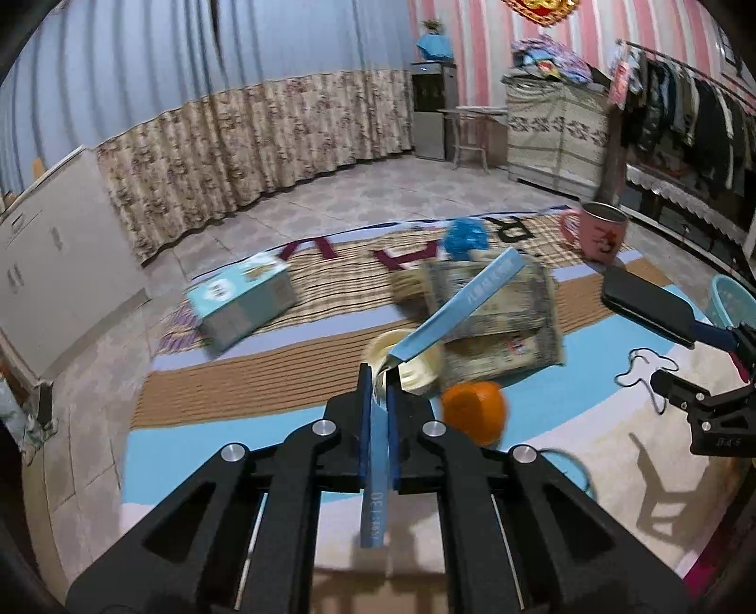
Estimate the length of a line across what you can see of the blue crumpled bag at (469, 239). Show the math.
True size ~ 5.4 cm
Endpoints: (442, 239), (488, 239)
Size in pixels = 488 - 442 = 46 px
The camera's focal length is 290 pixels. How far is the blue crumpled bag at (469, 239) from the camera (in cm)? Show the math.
Distance from the camera = focal length * true size / size in pixels = 290 * 5.4 / 46 = 34.0 cm
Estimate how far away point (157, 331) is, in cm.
104.5
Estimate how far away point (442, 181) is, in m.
2.06
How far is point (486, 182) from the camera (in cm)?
201.2
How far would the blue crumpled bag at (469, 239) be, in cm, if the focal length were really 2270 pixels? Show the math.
Distance from the camera = focal length * true size / size in pixels = 2270 * 5.4 / 46 = 266.5 cm
